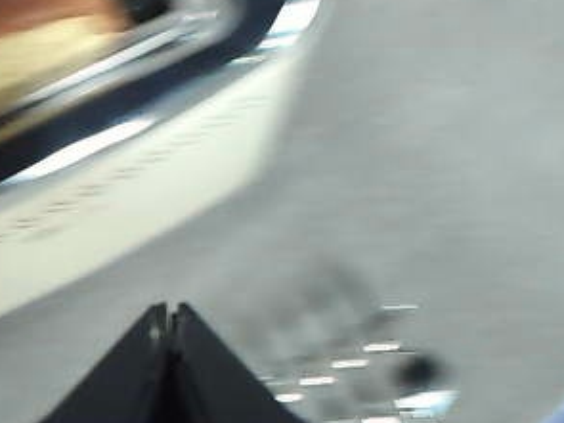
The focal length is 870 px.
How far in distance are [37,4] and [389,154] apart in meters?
0.273

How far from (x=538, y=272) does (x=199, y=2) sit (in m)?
0.263

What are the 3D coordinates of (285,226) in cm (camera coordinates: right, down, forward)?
(0.2, 0.8, 46.9)

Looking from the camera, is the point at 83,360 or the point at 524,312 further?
the point at 524,312

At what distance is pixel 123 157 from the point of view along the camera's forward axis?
0.296 metres

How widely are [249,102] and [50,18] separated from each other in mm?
95

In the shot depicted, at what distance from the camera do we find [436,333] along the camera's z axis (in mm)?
464

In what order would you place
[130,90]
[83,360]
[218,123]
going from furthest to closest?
1. [83,360]
2. [218,123]
3. [130,90]

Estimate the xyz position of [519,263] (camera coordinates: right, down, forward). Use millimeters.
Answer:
(123, 26, 479)

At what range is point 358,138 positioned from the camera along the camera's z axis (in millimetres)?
488

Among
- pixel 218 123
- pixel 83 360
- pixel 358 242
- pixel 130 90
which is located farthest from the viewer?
pixel 358 242

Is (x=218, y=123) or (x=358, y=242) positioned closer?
(x=218, y=123)

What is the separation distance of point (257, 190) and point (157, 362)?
36.5 centimetres

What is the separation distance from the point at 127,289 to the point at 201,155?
127 millimetres

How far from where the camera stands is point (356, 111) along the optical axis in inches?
19.37

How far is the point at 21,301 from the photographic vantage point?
411 millimetres

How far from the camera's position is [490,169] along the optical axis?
49.2cm

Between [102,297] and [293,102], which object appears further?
[293,102]

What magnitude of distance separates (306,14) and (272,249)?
18.2cm

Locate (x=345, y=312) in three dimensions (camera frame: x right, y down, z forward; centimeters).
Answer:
(3.2, 5.2, 46.0)

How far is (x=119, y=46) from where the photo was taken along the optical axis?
29.1 centimetres

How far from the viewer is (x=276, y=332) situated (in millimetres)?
453

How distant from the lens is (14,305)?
40.9cm
